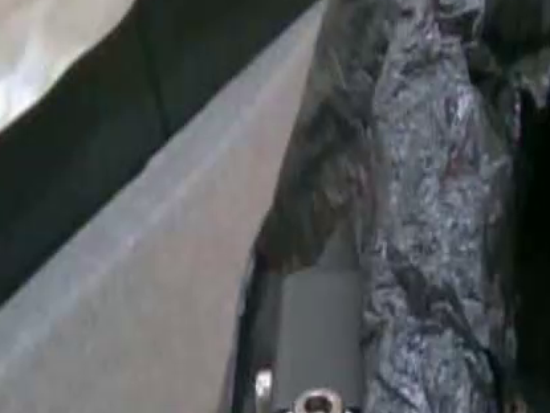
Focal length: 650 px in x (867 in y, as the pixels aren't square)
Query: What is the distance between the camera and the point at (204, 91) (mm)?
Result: Depth: 564 millimeters.
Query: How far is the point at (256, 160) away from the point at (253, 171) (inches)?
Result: ~0.3 inches
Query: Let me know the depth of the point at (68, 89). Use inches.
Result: Somewhere near 17.3 inches.
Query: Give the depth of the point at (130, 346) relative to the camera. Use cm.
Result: Depth: 48.7 centimeters.
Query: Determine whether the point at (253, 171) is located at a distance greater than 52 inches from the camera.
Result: no
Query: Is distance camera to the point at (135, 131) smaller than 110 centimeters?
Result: yes
